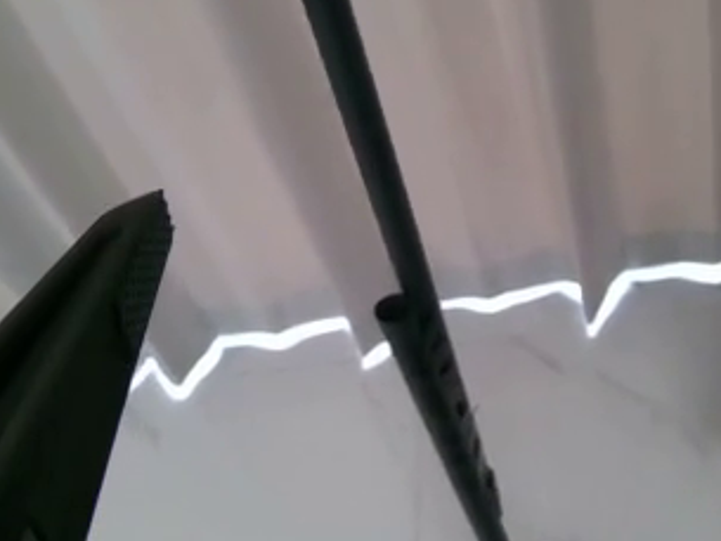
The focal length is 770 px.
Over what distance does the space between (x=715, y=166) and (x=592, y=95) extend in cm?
26.9

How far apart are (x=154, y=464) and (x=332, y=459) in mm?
334

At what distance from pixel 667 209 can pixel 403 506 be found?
65.8 centimetres

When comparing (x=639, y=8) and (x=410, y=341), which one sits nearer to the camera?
(x=410, y=341)

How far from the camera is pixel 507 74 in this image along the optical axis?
1106 mm

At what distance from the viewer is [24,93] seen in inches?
45.82

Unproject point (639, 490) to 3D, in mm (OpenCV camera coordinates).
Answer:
(406, 318, 1096)

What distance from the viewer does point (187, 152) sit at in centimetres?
125.5

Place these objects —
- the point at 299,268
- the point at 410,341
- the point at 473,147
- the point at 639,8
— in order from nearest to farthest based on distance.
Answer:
the point at 410,341
the point at 639,8
the point at 473,147
the point at 299,268

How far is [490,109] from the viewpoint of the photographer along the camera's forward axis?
1156 mm

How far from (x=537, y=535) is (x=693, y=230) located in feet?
1.934

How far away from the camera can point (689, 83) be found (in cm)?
108.7

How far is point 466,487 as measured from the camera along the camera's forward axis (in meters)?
0.575

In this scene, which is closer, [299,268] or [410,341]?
[410,341]

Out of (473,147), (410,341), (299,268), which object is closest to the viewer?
(410,341)

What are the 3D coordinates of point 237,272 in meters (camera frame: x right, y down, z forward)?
(-0.227, 0.003, 1.462)

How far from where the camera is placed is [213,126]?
3.922 ft

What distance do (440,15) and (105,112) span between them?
549 mm

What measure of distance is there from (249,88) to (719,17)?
0.659 m

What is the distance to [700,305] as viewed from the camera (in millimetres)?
1244

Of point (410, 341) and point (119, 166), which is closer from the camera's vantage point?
point (410, 341)

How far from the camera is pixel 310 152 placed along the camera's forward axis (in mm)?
1173

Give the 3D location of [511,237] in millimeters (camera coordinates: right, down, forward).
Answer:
(272, -59, 1346)
